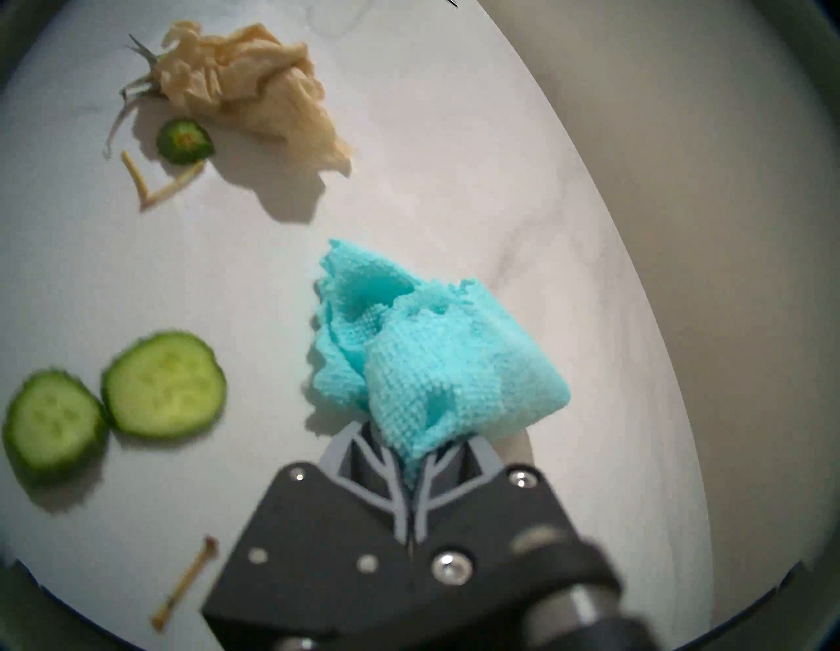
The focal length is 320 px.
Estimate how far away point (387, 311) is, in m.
0.106
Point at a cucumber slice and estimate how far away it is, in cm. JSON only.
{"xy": [164, 387], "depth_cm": 7.5}
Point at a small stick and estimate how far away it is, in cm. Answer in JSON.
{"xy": [208, 552], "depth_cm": 6.9}
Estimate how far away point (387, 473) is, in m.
0.075
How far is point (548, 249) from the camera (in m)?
0.288
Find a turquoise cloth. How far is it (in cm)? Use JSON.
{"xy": [433, 358], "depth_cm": 8.9}
